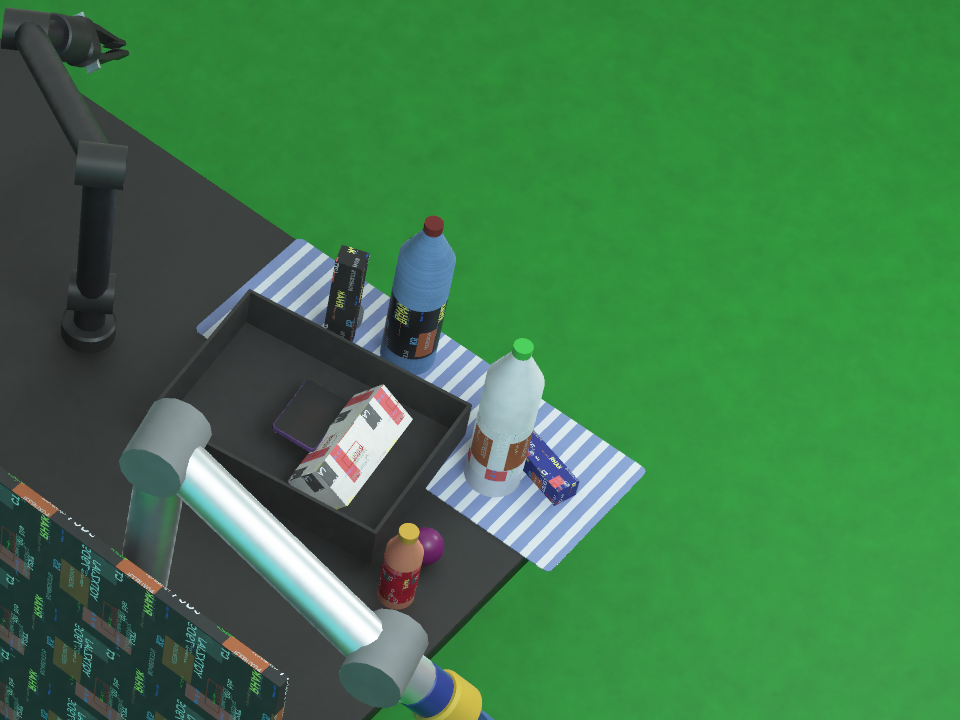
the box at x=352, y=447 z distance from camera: 16.5 ft
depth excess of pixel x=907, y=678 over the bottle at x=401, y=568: 3.4 ft
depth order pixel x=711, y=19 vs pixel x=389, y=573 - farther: pixel x=711, y=19
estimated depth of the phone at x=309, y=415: 16.8 ft
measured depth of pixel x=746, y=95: 22.3 ft
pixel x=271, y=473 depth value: 16.7 ft
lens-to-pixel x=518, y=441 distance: 16.5 ft
